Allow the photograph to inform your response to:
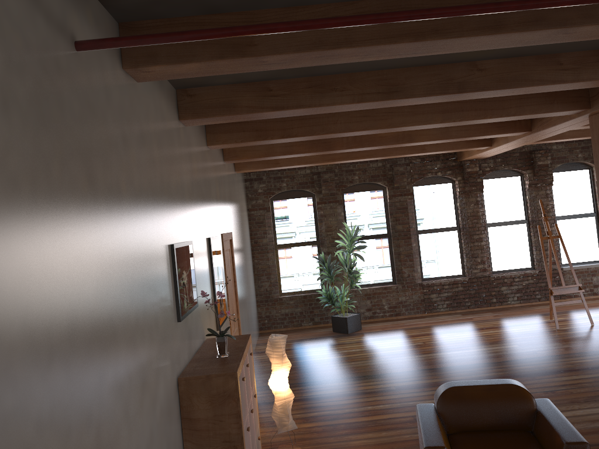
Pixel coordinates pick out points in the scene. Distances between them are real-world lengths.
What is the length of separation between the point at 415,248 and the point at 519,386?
6.73 m

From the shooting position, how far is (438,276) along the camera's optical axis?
10.8m

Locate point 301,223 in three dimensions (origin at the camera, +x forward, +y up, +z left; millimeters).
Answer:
(10849, -471, -43)

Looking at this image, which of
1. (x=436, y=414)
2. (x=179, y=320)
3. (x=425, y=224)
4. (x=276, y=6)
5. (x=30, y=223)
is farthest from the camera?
(x=425, y=224)

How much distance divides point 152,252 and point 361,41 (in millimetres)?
1767

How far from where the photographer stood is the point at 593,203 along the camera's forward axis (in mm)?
10954

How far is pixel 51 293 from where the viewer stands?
1.82 m

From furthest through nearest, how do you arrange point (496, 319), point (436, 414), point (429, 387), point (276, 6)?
point (496, 319)
point (429, 387)
point (436, 414)
point (276, 6)

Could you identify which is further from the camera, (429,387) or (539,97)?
(429,387)

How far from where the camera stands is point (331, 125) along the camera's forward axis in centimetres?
588

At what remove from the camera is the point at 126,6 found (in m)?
2.73

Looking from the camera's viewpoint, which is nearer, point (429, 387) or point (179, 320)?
point (179, 320)

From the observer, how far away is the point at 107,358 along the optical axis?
7.47ft

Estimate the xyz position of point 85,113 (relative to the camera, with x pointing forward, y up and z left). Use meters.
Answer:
(2.31, 0.39, 0.95)

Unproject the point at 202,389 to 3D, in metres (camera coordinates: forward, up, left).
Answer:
(3.47, -1.26, 0.65)

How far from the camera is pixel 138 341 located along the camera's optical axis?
273 centimetres

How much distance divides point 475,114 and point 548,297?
6.43 m

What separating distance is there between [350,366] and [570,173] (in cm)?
676

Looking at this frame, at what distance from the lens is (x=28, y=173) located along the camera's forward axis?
1.74 meters

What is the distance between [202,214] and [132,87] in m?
2.16

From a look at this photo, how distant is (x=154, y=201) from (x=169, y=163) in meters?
0.60

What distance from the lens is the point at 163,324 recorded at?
10.7ft
